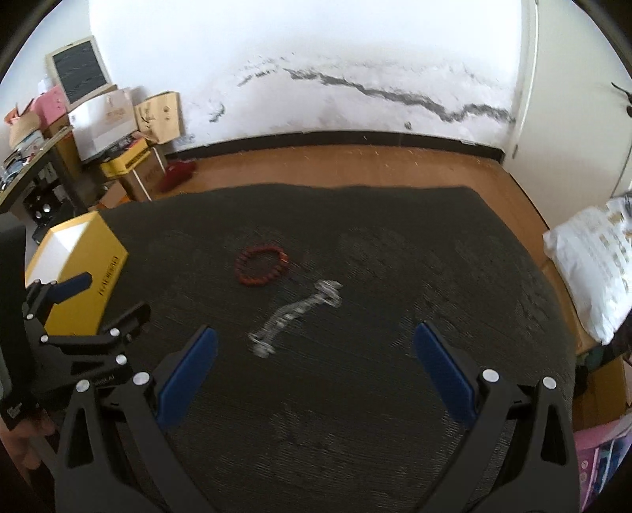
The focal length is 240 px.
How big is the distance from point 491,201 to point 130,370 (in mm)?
1456

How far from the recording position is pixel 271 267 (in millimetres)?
300

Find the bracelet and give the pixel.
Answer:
[261, 265]

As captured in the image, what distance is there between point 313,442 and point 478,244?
0.330m

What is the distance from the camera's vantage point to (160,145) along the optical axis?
1.349m

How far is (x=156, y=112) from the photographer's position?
1063 mm

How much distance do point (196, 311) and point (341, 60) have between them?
1412 millimetres

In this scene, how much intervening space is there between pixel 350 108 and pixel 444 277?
1.341m

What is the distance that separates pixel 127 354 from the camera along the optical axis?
8.88 inches

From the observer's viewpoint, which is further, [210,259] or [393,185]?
[393,185]

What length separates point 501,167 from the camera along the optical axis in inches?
49.97

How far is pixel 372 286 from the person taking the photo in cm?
27.2

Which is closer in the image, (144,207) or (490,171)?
(144,207)

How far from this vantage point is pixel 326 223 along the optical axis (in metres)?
0.343

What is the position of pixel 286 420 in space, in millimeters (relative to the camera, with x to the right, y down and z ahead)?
(-29, 150, 187)

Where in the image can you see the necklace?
(282,315)

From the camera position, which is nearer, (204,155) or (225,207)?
(225,207)

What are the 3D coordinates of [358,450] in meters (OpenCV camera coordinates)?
(0.036, 0.171, 0.164)

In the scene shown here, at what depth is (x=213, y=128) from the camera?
134.9cm
